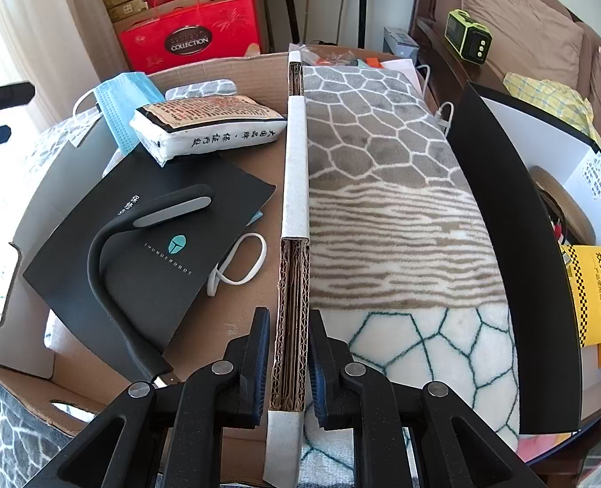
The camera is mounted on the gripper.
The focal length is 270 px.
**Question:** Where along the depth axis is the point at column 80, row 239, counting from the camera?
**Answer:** 12.0 centimetres.

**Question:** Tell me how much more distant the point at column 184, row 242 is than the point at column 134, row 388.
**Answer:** 7.0 centimetres.

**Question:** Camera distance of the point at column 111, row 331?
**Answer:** 10.3 centimetres.

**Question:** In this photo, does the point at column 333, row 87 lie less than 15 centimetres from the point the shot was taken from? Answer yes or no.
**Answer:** No.

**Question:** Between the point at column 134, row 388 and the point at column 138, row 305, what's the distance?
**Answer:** 5.9 centimetres.

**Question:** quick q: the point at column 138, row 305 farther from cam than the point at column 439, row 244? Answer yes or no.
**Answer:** No.

